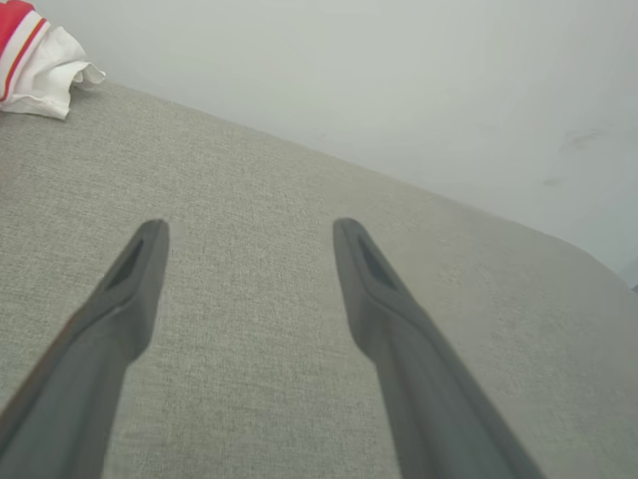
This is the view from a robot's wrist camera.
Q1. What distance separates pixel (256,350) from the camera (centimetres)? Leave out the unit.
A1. 23.4

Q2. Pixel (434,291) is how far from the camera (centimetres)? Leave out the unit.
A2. 35.7

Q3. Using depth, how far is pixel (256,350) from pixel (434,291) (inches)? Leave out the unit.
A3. 7.0

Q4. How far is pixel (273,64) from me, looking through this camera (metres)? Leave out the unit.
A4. 0.582

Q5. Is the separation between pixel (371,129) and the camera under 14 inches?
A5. no

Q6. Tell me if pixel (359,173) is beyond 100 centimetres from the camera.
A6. no

